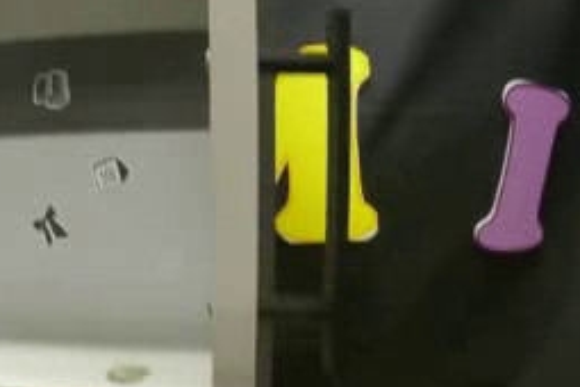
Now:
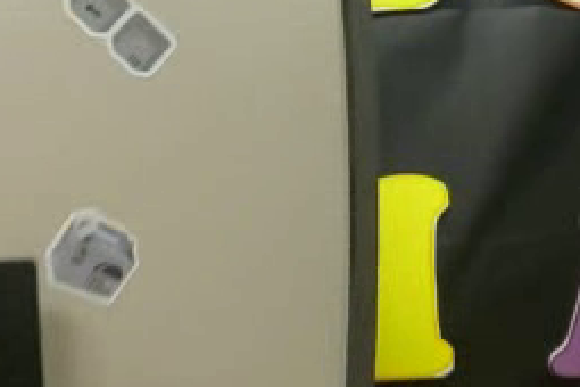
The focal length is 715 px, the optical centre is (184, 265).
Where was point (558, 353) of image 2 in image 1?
[484, 226]
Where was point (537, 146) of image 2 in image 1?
[460, 26]
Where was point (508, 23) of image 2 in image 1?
out of view
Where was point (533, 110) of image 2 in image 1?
out of view
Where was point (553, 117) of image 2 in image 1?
out of view
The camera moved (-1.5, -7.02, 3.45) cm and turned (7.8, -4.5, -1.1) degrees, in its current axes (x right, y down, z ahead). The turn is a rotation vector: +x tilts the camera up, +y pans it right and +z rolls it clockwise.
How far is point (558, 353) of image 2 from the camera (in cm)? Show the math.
Same point in image 1: (484, 226)
Lens distortion: too large to triangulate
Estimated depth ≈ 99.0 cm
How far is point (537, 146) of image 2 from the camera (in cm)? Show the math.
Same point in image 1: (460, 26)
Lens distortion: too large to triangulate
Estimated depth ≈ 95.4 cm
